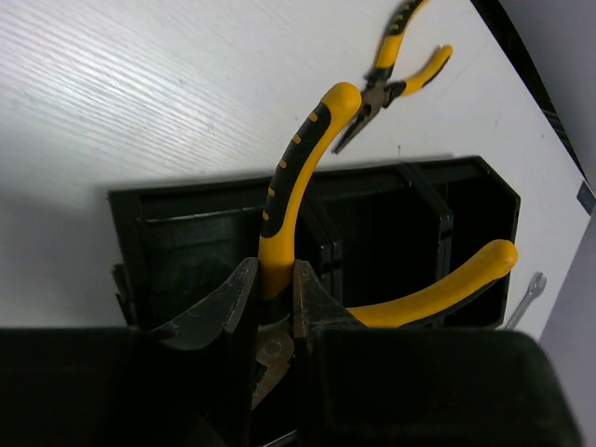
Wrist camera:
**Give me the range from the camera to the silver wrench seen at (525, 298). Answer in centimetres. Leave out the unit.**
62

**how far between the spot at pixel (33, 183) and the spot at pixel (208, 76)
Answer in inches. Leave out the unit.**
5

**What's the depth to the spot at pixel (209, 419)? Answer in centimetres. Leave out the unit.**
7

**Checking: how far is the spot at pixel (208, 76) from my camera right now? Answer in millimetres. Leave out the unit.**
244

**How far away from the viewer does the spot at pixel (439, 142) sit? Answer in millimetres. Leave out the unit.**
394

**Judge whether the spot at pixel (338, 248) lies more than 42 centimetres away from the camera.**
No.

